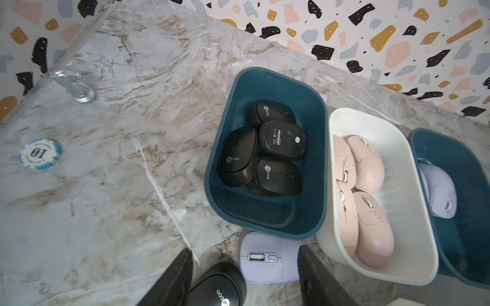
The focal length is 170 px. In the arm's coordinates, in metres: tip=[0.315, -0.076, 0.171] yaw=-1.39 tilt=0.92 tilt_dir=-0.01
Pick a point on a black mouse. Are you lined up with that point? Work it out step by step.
Black mouse: pixel (217, 288)
Where the gripper would land if lowered straight down: (214, 248)
Gap right in the image ~ 0.003 m
Gap up in the image ~ -0.039 m
Image right, in the arm's axes = (cos(yaw), sin(yaw)) = (cos(-1.39), sin(-1.39)) = (0.180, -0.984)
Image up, in the arm's axes = (-sin(yaw), cos(yaw)) = (0.984, 0.180)
Move = gap right * image right + gap up * image up = 0.003 * (0.180, -0.984) + (-0.039) * (0.984, 0.180) = (-0.038, -0.010) m
Goal = tip + move = (0.315, -0.076) + (-0.038, -0.010) = (0.277, -0.086) m
Length of the move = sqrt((-0.038)**2 + (-0.010)**2) = 0.039 m
Lined up (within 0.02 m)? 0.039 >= 0.02, so no
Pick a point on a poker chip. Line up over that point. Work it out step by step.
Poker chip: pixel (40, 153)
Where the gripper would land if lowered straight down: (214, 248)
Gap right in the image ~ -0.239 m
Gap up in the image ~ 0.110 m
Image right, in the arm's axes = (cos(yaw), sin(yaw)) = (cos(-1.39), sin(-1.39)) = (0.180, -0.984)
Image up, in the arm's axes = (-sin(yaw), cos(yaw)) = (0.984, 0.180)
Move = gap right * image right + gap up * image up = -0.239 * (0.180, -0.984) + 0.110 * (0.984, 0.180) = (0.065, 0.255) m
Goal = tip + move = (0.315, -0.076) + (0.065, 0.255) = (0.380, 0.179) m
Length of the move = sqrt(0.065**2 + 0.255**2) = 0.263 m
Lined up before the move (within 0.02 m)? 0.263 >= 0.02, so no
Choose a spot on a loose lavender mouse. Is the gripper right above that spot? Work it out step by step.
Loose lavender mouse: pixel (268, 258)
Where the gripper would land if lowered straight down: (214, 248)
Gap right in the image ~ 0.066 m
Gap up in the image ~ -0.012 m
Image right, in the arm's axes = (cos(yaw), sin(yaw)) = (cos(-1.39), sin(-1.39)) = (0.180, -0.984)
Image up, in the arm's axes = (-sin(yaw), cos(yaw)) = (0.984, 0.180)
Move = gap right * image right + gap up * image up = 0.066 * (0.180, -0.984) + (-0.012) * (0.984, 0.180) = (0.000, -0.067) m
Goal = tip + move = (0.315, -0.076) + (0.000, -0.067) = (0.315, -0.143) m
Length of the move = sqrt(0.000**2 + (-0.067)**2) = 0.067 m
Lined up (within 0.02 m)? 0.067 >= 0.02, so no
